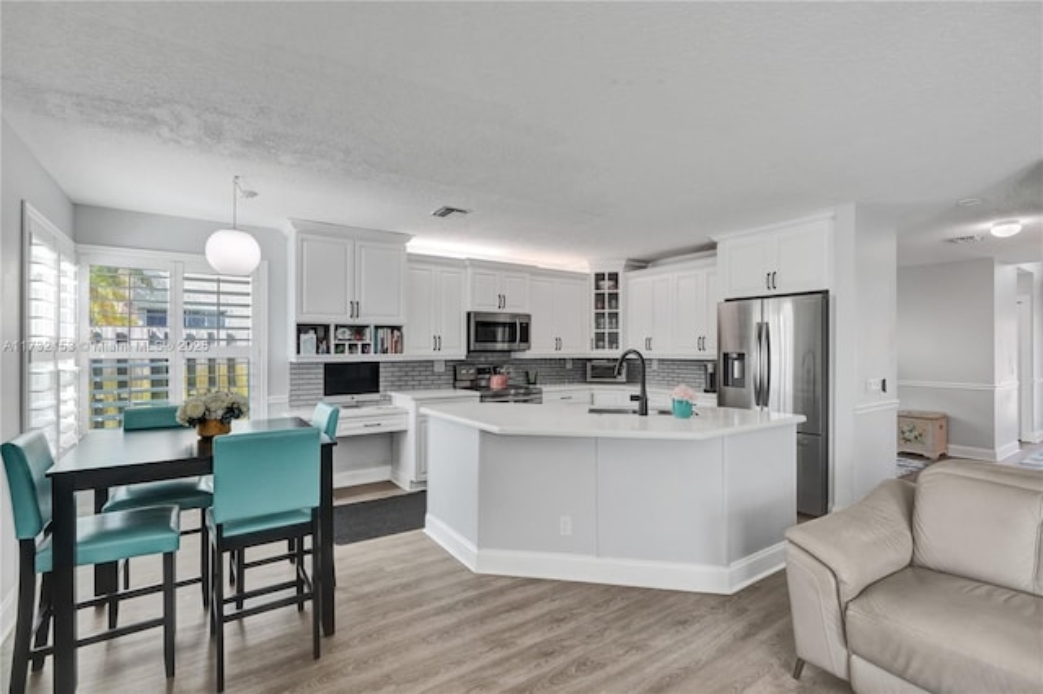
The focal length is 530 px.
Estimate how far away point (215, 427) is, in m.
2.762
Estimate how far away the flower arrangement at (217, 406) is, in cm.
272.7
